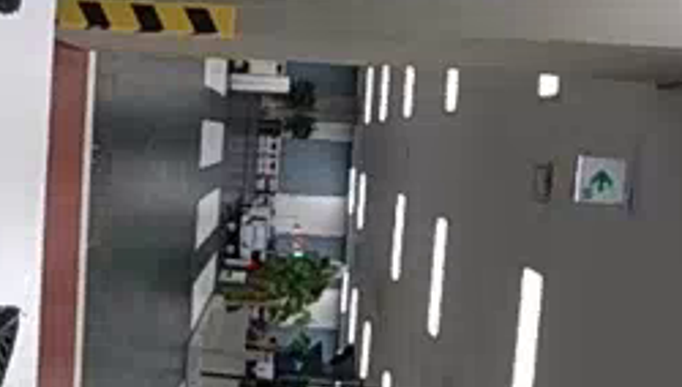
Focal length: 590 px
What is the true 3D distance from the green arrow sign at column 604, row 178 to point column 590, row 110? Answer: ~0.66 m
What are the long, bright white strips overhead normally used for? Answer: They are lights, used to illuminate the indoor space.
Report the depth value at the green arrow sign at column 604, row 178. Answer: ~3.03 m
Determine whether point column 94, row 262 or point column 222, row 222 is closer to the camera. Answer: Point column 94, row 262
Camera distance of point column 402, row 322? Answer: ~7.95 m
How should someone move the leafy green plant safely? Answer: Support its base and avoid bending the leaves
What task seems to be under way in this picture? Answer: No clear task; just an indoor view
